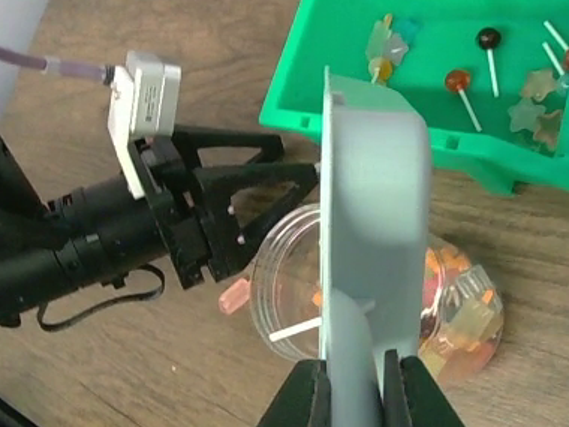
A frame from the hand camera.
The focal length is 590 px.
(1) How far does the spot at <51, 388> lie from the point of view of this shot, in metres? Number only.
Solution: 0.523
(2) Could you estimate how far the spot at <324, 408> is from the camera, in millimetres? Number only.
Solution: 79
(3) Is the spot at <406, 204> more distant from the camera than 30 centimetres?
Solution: no
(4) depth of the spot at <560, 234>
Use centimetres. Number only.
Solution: 29.1
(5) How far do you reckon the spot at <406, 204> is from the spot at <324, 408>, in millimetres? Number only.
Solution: 53
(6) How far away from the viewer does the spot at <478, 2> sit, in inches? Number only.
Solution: 13.1
